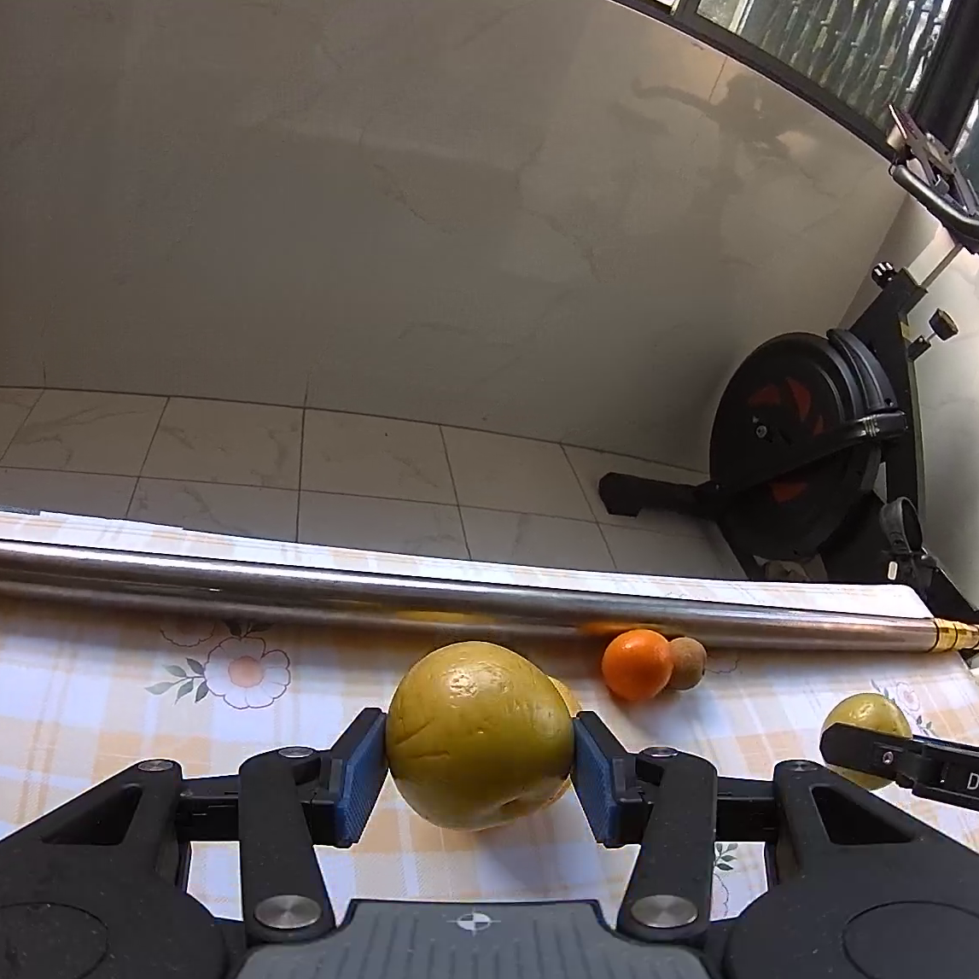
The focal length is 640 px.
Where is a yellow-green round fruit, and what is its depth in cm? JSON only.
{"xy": [480, 735], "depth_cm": 12.8}
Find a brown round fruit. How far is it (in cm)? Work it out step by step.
Location: (689, 662)
Edge pixels: (686, 689), (688, 636)
Size in pixels = sqrt((688 - 686)^2 + (689 - 636)^2) = 53 px
True size: about 2.9 cm
Depth = focal length * true size / size in pixels = 640 * 2.9 / 53 = 35.0 cm
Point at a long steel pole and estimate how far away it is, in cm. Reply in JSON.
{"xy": [317, 585], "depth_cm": 28.9}
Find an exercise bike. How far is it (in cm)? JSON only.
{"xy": [804, 439], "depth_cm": 108.5}
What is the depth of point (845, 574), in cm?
104.3
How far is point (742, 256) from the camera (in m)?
1.18
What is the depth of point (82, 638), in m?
0.25
